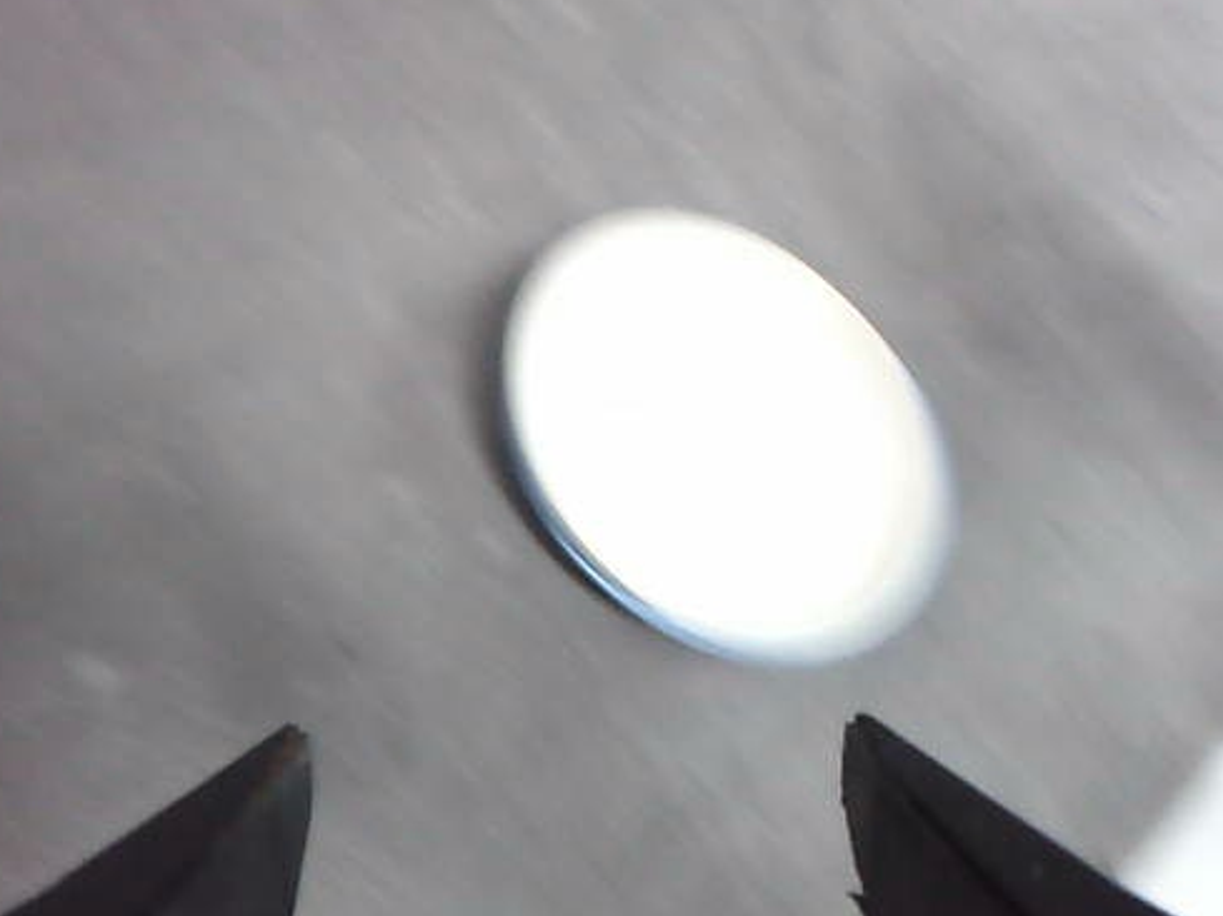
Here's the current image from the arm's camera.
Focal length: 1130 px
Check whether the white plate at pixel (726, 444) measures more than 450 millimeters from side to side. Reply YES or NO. NO
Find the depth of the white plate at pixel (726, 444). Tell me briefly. In this image, the depth of the white plate at pixel (726, 444) is roughly 19.8 inches.
